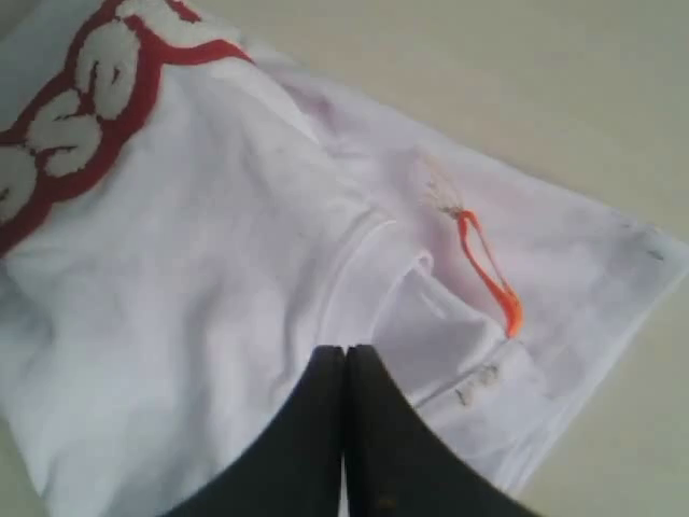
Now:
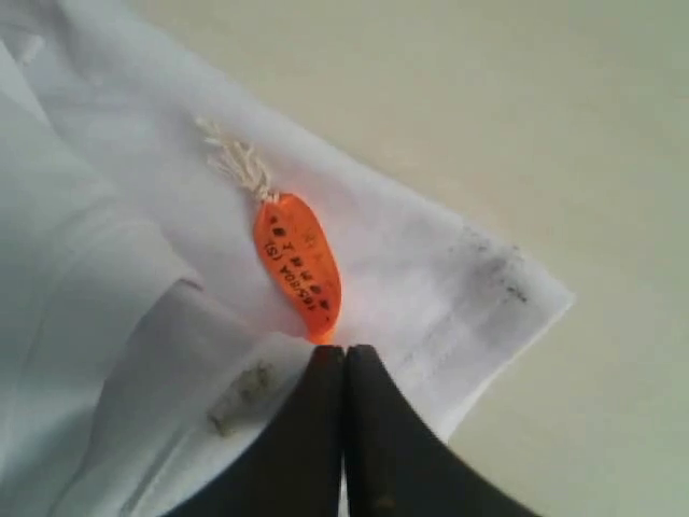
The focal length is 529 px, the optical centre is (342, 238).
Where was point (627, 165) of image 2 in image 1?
[557, 131]
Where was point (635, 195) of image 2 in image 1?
[563, 151]
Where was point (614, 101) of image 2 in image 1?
[549, 87]
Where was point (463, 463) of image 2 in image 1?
on the gripper
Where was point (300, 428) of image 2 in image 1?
on the gripper
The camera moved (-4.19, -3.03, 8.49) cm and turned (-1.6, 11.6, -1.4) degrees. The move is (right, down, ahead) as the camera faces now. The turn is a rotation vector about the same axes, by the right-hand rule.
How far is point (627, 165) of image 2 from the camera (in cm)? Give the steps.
Match in image 1: (557, 131)
Lens distortion: small
With the camera's turn undone = (557, 131) rotated by (1.6, -11.6, 1.4) degrees = (444, 126)
Shift in x = 444 − 627 = -183 px
Pixels from centre = 444 − 342 = 102 px
Depth = (focal length × move right − pixels from centre × move ahead) / shift = (529 × (-4.19) − 102 × 8.49) / (-183) = (-2216.51 − 865.98) / (-183) = -3082.49 / (-183) = 16.8 cm
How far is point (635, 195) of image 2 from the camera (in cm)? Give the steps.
Match in image 1: (563, 151)
Lens distortion: small
With the camera's turn undone = (563, 151) rotated by (1.6, -11.6, 1.4) degrees = (448, 145)
Shift in x = 448 − 635 = -187 px
Pixels from centre = 448 − 342 = 106 px
Depth = (focal length × move right − pixels from centre × move ahead) / shift = (529 × (-4.19) − 106 × 8.49) / (-187) = (-2216.51 − 899.94) / (-187) = -3116.45 / (-187) = 16.7 cm
